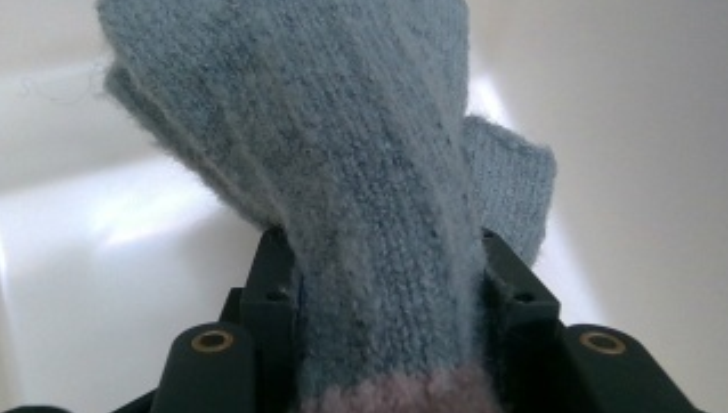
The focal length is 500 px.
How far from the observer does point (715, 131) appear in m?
0.225

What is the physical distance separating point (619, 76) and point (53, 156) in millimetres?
244

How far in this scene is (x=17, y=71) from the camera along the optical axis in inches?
7.22

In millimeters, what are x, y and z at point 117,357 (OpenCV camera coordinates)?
(-84, 52, 162)

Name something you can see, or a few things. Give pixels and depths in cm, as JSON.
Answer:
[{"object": "grey knit glove", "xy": [352, 185], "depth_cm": 8.2}]

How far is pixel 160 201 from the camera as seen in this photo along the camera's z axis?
0.182m

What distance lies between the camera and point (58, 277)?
16.6 centimetres

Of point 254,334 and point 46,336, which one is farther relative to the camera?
point 46,336

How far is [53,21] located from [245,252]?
11.2 centimetres

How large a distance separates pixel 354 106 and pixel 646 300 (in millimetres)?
180

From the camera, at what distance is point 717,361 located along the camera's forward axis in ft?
0.676

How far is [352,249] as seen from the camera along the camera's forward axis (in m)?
0.081

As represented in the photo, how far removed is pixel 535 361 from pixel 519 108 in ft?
0.550

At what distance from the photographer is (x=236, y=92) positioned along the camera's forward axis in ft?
0.288

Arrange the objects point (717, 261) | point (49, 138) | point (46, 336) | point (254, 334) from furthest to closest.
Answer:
point (717, 261) → point (49, 138) → point (46, 336) → point (254, 334)

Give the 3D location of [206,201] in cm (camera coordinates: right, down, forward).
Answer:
(-6.0, -0.2, 18.5)

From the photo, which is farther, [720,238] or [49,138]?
[720,238]

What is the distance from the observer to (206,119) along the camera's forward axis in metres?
0.090
